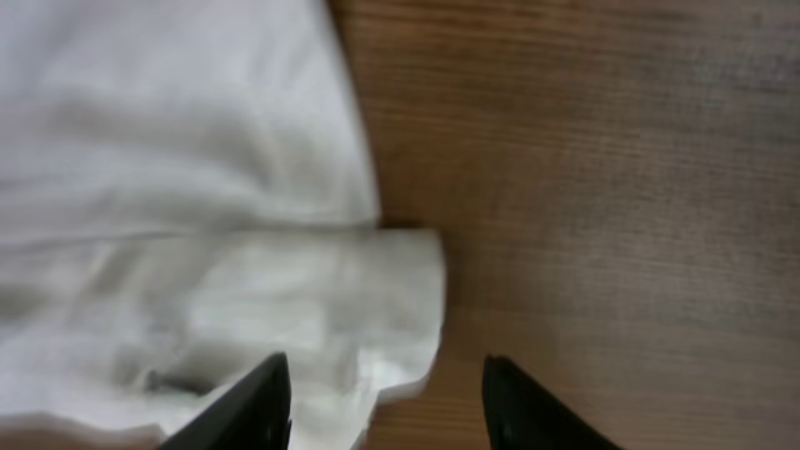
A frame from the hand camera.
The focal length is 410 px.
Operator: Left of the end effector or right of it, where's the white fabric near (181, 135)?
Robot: left
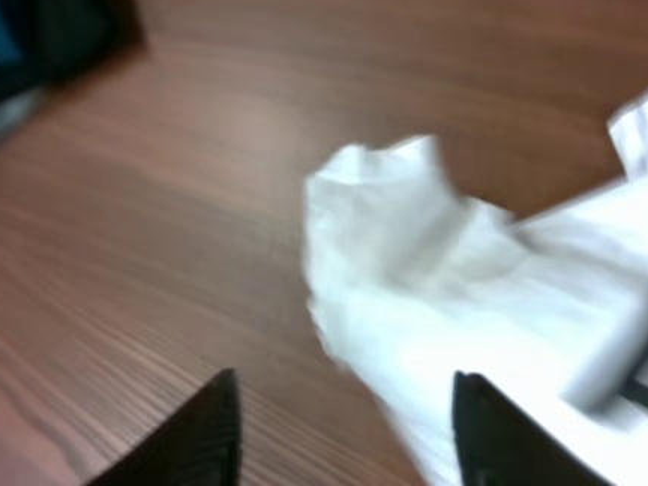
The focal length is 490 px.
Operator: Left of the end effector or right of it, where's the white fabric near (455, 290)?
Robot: right
